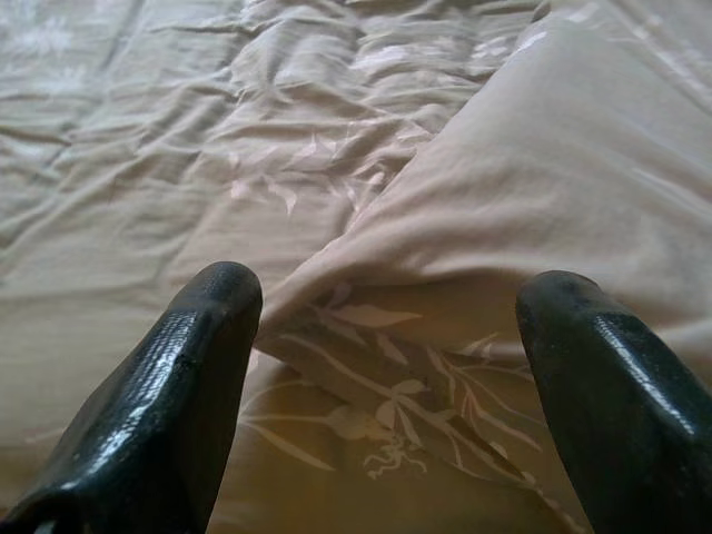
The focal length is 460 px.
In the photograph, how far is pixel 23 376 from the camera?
0.985ft

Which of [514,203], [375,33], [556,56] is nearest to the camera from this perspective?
[514,203]

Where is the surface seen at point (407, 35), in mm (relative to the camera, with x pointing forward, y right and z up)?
(549, 65, 283)

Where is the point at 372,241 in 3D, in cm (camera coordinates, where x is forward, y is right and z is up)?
(22.6, 0.8, 1.1)

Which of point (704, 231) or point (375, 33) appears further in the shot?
point (375, 33)

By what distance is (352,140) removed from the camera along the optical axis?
43.0cm

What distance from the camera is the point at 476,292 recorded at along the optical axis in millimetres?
211

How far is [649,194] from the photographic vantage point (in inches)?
9.56

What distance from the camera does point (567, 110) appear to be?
11.31 inches

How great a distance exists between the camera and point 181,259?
1.165 ft

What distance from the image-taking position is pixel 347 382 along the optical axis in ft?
0.913

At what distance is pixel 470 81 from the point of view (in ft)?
1.632

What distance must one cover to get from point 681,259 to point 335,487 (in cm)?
22.7

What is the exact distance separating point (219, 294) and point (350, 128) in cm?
38.5

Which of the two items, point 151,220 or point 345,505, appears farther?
point 151,220

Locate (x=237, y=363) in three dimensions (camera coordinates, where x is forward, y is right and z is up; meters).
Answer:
(0.084, -0.022, -0.018)

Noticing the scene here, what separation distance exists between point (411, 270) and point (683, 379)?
6.28 inches

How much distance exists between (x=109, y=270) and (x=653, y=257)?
0.362m

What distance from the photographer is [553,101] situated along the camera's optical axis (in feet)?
0.964

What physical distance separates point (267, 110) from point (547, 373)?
17.09 inches

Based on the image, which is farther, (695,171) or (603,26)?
(603,26)

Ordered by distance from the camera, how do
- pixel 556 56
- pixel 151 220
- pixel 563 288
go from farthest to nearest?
pixel 151 220, pixel 556 56, pixel 563 288

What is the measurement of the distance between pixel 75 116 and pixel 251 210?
0.239 m
